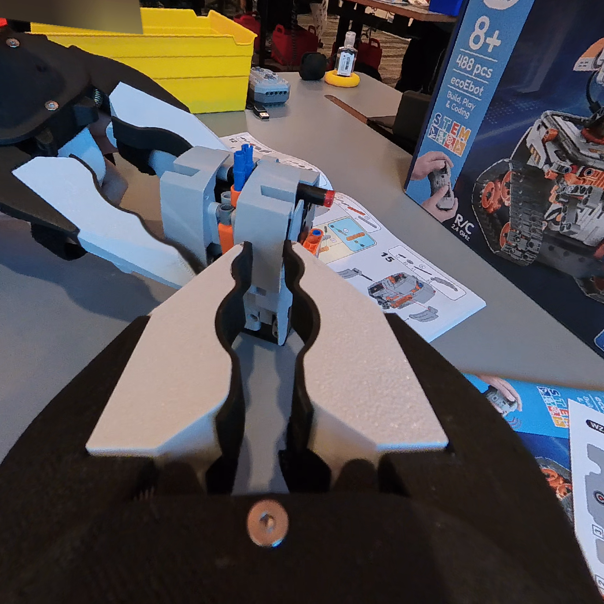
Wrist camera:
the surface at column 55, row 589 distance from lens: 45 millimeters
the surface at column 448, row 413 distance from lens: 74 millimeters
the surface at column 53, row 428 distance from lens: 65 millimeters
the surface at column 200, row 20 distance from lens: 566 millimeters
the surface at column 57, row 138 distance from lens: 165 millimeters
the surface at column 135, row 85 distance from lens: 180 millimeters
